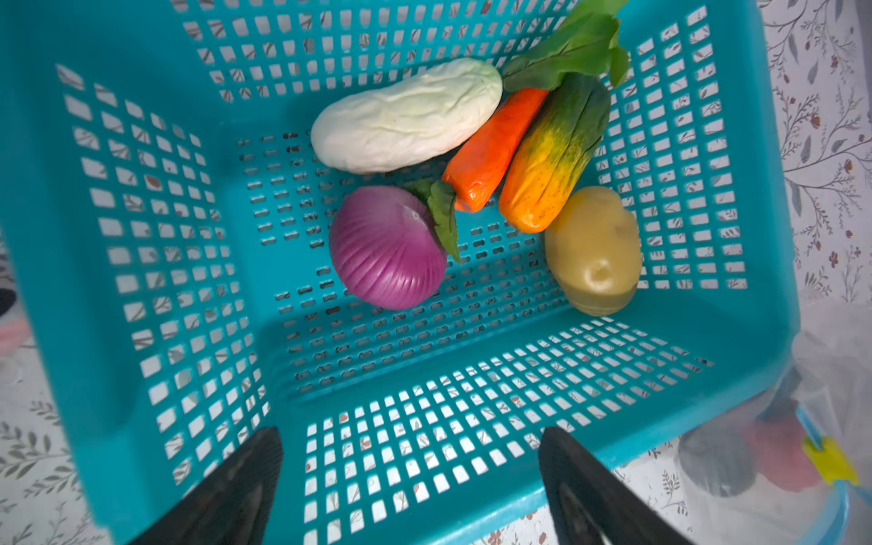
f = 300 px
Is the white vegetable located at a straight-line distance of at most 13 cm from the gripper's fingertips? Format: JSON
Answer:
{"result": false}
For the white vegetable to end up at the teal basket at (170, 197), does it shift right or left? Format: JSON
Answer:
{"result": "left"}
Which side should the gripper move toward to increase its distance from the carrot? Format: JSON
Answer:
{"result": "left"}
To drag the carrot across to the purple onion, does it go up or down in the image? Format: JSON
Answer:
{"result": "down"}
